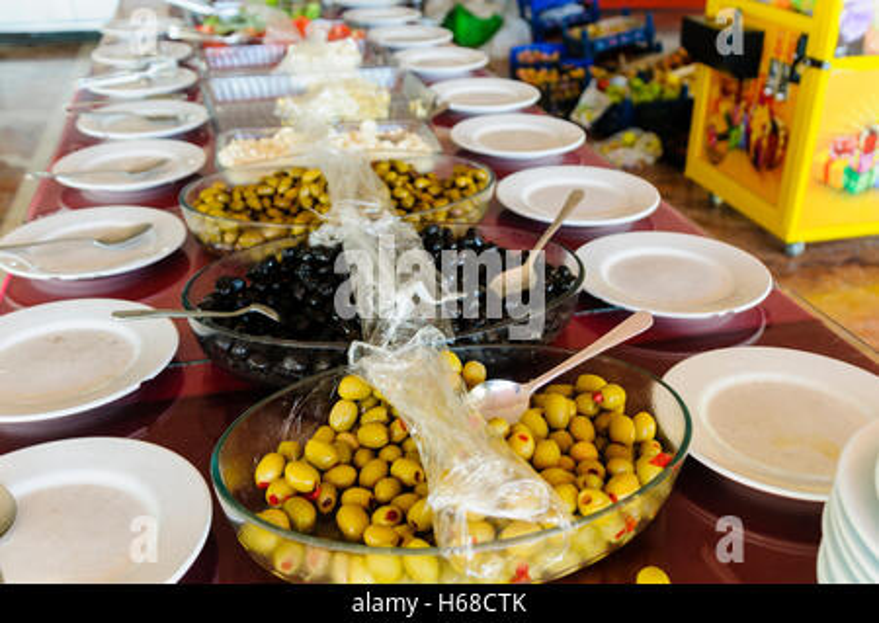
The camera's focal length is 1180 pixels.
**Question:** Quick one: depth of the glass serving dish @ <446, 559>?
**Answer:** About 77.7 cm.

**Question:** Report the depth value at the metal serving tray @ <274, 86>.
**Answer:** About 181.9 cm.

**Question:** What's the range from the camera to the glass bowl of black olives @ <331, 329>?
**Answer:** About 102.2 cm.

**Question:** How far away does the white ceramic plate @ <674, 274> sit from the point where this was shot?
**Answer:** About 120.4 cm.

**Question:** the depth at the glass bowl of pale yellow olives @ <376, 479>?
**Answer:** About 87.5 cm.

